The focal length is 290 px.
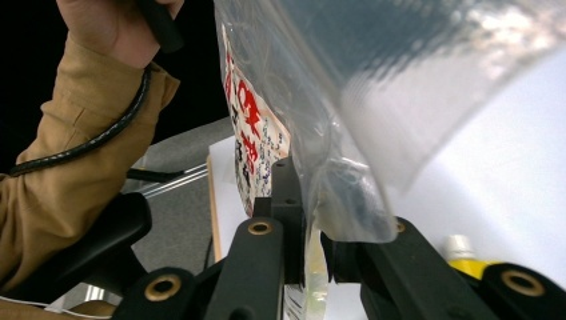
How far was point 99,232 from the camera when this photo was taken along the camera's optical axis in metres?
0.39

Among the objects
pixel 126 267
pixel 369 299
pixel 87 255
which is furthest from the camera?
pixel 126 267

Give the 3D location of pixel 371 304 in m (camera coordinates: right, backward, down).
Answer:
(0.022, -0.071, 0.036)

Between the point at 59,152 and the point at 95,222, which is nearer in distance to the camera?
the point at 59,152

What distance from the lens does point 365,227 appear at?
2.80 inches

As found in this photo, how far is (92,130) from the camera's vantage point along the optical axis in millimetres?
303

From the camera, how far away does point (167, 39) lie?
276 mm

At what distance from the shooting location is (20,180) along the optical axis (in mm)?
317

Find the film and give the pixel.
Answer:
(347, 166)

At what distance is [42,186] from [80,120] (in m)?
0.09

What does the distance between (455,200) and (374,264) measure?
270mm

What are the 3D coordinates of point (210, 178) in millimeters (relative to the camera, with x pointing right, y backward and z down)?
(-105, -422, 26)

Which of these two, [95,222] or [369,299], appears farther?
[95,222]

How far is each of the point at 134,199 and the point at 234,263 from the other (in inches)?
16.32

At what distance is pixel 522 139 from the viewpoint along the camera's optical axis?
0.31m

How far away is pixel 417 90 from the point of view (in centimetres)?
31.2

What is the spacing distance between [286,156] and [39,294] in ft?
1.39

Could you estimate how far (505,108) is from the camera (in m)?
0.34
